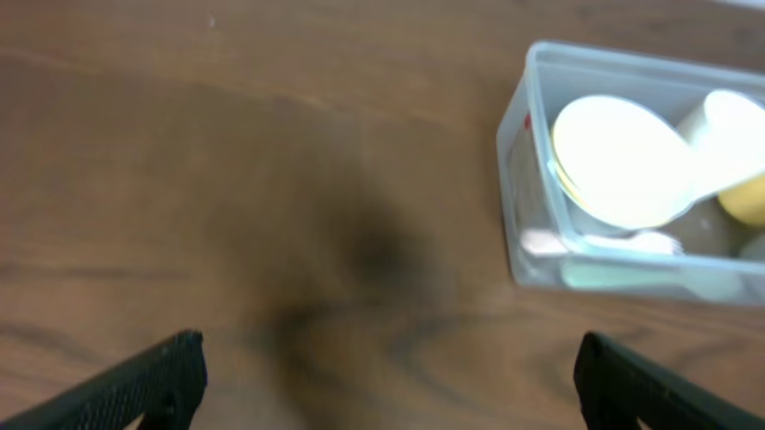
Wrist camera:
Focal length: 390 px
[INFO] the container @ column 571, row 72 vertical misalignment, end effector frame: up: 0.038 meters
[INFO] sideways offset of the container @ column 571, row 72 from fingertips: right: 0.156 meters
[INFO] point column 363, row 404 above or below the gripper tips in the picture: below
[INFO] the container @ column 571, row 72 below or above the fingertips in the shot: above
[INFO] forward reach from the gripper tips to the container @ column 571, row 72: 0.272 meters
